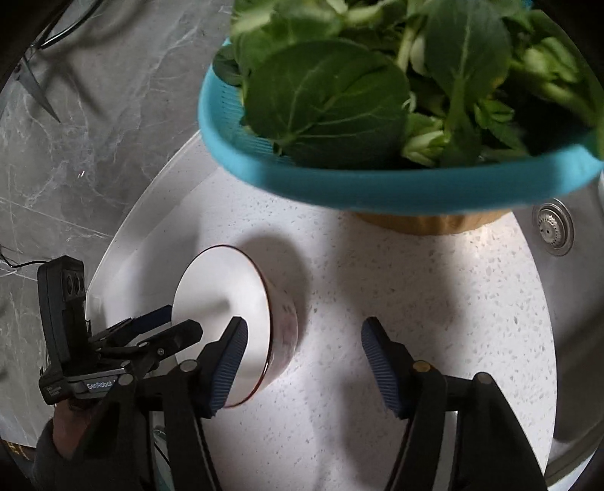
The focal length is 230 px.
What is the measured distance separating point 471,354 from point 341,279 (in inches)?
4.88

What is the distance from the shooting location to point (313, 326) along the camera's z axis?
19.7cm

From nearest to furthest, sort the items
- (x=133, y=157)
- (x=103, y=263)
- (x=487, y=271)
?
(x=487, y=271) → (x=133, y=157) → (x=103, y=263)

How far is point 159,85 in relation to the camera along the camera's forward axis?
20.0 cm

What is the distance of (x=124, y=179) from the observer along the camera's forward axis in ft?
1.058

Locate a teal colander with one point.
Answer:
(378, 185)

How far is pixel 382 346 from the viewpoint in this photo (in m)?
0.090

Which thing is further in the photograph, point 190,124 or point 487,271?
point 190,124

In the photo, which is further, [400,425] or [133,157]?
[133,157]

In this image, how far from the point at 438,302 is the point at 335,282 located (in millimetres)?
87

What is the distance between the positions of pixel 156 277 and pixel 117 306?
260 mm

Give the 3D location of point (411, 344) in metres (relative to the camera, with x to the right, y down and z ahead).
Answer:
(0.080, 0.062, 0.153)

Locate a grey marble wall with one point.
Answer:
[76, 132]

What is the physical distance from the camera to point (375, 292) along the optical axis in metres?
0.177

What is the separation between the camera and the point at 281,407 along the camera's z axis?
19.2 centimetres

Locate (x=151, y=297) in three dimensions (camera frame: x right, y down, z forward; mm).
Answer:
(-281, 68, 361)

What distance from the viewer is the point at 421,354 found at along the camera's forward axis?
0.147 meters

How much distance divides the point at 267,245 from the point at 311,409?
167 millimetres

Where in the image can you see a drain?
(553,229)

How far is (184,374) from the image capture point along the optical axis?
7.1 centimetres
